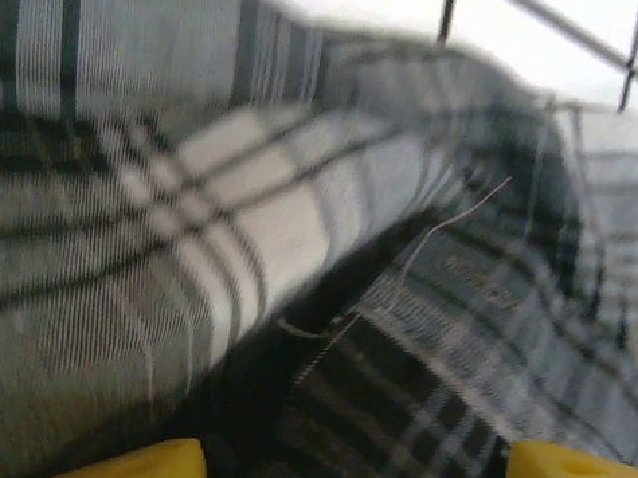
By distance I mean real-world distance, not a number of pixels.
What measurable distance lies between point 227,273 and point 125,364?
0.073ft

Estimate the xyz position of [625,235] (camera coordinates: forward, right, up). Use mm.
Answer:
(174, 104, 1)

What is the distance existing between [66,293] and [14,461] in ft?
0.084

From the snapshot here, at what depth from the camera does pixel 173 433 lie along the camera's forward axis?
95 mm

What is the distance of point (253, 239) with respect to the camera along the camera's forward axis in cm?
9.7

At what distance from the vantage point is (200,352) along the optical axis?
0.302ft

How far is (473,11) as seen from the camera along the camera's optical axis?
17.0cm

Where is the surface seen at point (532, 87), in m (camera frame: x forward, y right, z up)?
(0.187, 0.075, 0.053)

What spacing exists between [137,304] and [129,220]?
0.57 inches

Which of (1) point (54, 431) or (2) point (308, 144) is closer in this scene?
(1) point (54, 431)

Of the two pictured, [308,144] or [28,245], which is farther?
[308,144]

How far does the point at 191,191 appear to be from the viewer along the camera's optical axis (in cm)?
9.6

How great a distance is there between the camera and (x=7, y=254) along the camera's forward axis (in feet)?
0.257

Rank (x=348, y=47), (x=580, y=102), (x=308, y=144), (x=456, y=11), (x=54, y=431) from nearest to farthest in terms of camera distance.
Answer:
(x=54, y=431)
(x=308, y=144)
(x=348, y=47)
(x=456, y=11)
(x=580, y=102)

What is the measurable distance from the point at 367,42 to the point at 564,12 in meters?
0.091

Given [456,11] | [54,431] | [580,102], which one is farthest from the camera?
[580,102]

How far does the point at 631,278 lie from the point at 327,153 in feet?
0.403

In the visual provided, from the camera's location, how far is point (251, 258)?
0.316ft

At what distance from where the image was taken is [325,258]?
0.107 meters

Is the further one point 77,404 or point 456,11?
point 456,11

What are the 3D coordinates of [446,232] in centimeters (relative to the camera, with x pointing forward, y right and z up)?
(12.6, 3.1, 0.1)

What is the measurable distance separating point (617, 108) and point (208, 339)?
0.197 meters

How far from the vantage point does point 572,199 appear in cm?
16.1
